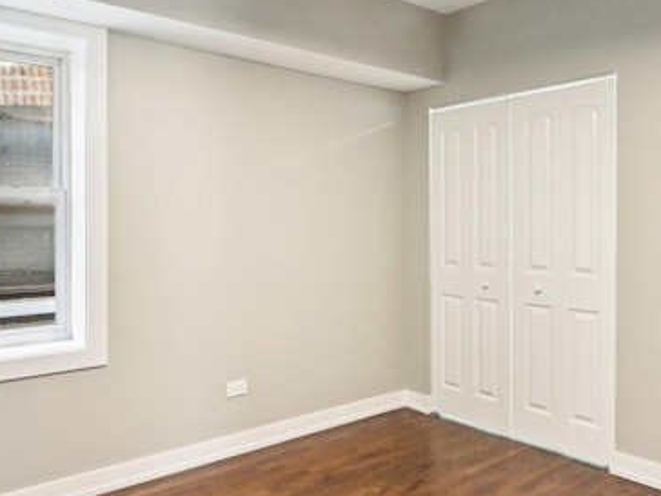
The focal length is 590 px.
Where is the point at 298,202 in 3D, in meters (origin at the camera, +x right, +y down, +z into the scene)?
(-0.21, -0.29, 3.84)

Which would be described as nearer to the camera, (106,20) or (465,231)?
(106,20)

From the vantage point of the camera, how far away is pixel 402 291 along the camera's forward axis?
448cm

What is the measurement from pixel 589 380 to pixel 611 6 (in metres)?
2.10

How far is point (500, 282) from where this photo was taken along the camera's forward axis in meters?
3.83

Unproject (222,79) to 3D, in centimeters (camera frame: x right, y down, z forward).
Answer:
(-63, -98, 346)

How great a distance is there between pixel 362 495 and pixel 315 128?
227 cm

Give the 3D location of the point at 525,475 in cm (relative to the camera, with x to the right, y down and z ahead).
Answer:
(107, 124, 320)

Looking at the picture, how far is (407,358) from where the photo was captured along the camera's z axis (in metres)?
4.47

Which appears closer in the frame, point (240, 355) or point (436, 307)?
point (240, 355)

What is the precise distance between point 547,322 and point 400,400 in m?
1.36

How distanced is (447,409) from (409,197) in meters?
1.57

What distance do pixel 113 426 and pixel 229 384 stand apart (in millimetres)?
703

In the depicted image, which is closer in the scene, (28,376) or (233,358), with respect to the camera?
(28,376)

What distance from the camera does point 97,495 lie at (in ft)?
9.64

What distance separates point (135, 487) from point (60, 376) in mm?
701

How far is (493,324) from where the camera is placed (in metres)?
3.89

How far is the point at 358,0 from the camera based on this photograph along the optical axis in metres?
3.66

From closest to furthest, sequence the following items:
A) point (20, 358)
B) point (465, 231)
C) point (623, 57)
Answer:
point (20, 358)
point (623, 57)
point (465, 231)

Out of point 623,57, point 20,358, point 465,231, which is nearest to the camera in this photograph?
point 20,358

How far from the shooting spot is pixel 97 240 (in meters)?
2.99

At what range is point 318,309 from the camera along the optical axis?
395 centimetres

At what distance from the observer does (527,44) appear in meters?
3.69
